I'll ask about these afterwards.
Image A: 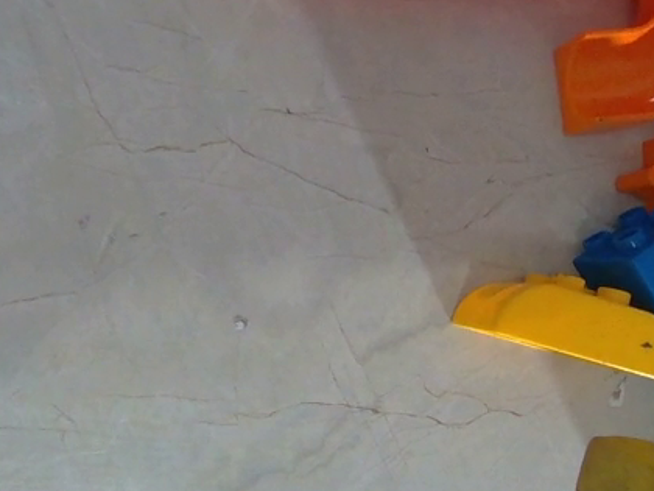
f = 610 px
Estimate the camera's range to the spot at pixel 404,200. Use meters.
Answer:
0.214m
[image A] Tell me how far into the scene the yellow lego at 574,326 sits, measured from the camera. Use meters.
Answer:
0.190m
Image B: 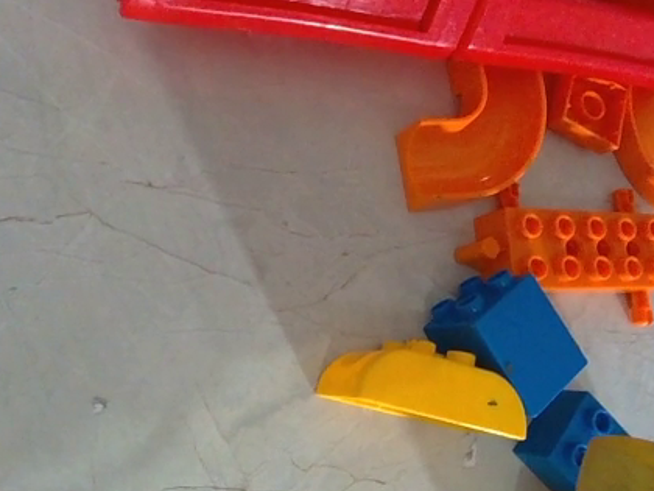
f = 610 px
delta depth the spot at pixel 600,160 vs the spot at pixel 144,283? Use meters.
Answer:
0.096m
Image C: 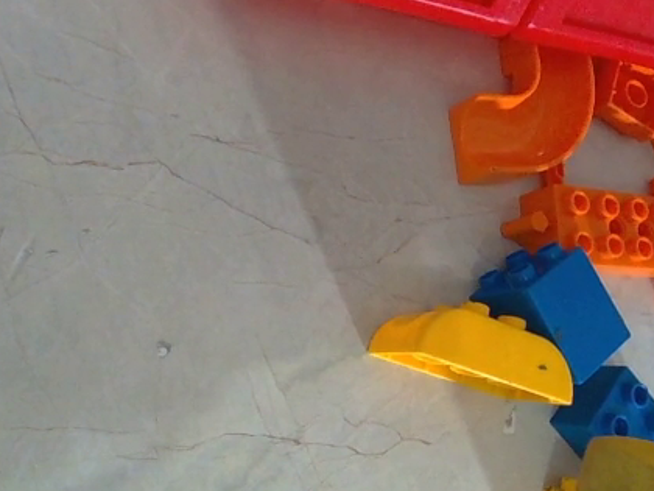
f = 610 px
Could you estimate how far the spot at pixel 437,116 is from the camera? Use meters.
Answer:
0.252m
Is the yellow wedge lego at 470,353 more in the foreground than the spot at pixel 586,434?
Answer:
yes
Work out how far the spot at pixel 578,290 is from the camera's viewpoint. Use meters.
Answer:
0.225m
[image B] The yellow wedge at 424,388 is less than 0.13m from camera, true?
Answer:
no
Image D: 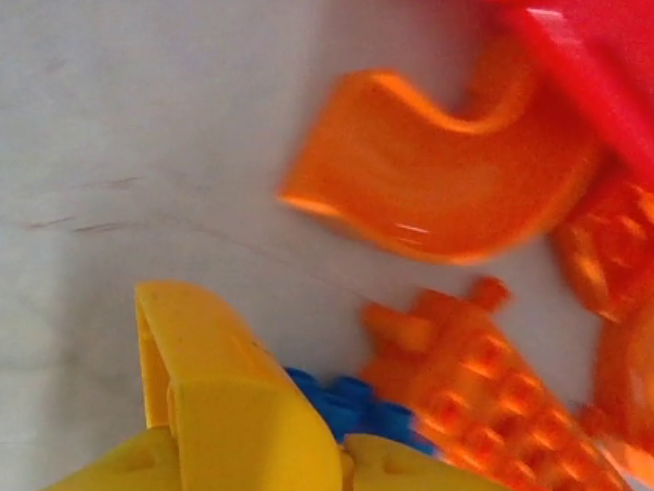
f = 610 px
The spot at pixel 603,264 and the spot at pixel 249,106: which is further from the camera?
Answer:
the spot at pixel 603,264
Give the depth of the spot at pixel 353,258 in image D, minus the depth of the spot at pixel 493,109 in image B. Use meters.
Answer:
-0.104m
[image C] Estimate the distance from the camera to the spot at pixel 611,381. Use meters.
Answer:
0.245m
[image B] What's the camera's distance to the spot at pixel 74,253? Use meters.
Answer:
0.187m
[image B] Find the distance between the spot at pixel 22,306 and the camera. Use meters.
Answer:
0.178m
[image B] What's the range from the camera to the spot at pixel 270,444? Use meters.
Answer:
0.202m
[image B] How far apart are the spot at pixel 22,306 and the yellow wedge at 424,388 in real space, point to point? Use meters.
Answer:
0.126m
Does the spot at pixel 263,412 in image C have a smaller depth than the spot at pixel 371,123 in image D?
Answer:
no
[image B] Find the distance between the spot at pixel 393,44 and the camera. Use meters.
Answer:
0.218m
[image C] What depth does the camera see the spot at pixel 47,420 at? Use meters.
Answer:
0.170m
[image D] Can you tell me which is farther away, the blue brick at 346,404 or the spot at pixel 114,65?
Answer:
the blue brick at 346,404
